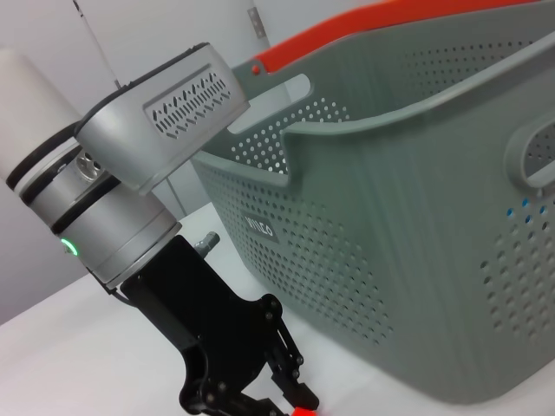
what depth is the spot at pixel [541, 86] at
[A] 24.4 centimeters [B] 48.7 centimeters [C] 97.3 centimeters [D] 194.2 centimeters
[A] 24.4 centimeters

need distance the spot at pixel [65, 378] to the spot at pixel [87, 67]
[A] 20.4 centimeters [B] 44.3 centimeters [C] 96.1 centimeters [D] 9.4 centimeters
[B] 44.3 centimeters

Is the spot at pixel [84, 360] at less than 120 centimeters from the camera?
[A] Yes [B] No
[A] Yes

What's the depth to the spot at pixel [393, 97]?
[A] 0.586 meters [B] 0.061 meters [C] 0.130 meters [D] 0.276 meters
[A] 0.586 meters

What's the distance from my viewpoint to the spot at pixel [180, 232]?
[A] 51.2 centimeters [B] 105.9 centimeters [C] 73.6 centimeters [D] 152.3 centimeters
[C] 73.6 centimeters

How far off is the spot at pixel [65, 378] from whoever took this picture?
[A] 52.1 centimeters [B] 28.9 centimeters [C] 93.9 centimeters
[A] 52.1 centimeters

